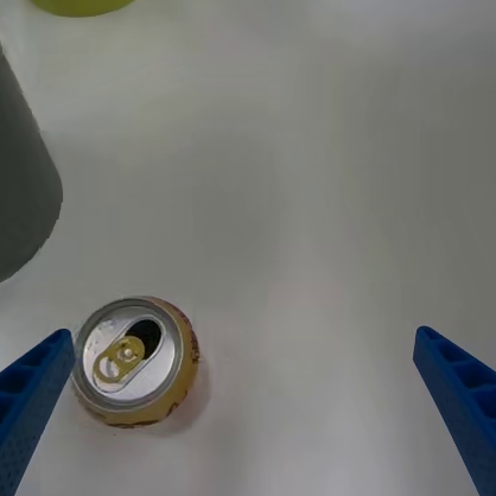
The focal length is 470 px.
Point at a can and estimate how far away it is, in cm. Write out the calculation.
Position in the image: (135, 361)
Edge pixels: (128, 426), (143, 297)
Apparent span = √((143 - 128)² + (426 - 297)²) = 130 px
Physical span ≈ 6.0 cm
Distance from the camera = focal length × physical span / apparent span = 470 × 6.0 / 130 = 21.7 cm
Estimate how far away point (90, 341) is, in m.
0.225
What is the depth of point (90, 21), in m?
0.514
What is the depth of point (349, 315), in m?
0.359
